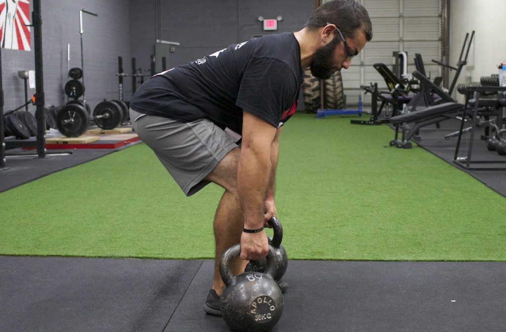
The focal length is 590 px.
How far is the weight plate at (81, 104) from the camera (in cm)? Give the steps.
Edge pixels: (67, 101), (90, 112)
Real size ≈ 32.9 cm
Apparent size = √((90 − 67)² + (112 − 101)²) = 25 px
Distance = focal length × real size ÷ apparent size = 590 × 32.9 ÷ 25 = 776.4 cm
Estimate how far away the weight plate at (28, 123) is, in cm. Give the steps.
Edge pixels: (18, 111), (35, 135)
Real size ≈ 31.4 cm
Apparent size = √((35 − 18)² + (135 − 111)²) = 29 px
Distance = focal length × real size ÷ apparent size = 590 × 31.4 ÷ 29 = 638.8 cm
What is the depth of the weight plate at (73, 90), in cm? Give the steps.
Edge pixels: (64, 89), (84, 89)
Real size ≈ 28.6 cm
Apparent size = 84 − 64 = 20 px
Distance = focal length × real size ÷ apparent size = 590 × 28.6 ÷ 20 = 843.7 cm
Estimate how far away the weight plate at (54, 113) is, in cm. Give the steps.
Edge pixels: (54, 105), (54, 120)
Real size ≈ 19.3 cm
Apparent size = 120 − 105 = 15 px
Distance = focal length × real size ÷ apparent size = 590 × 19.3 ÷ 15 = 759.1 cm
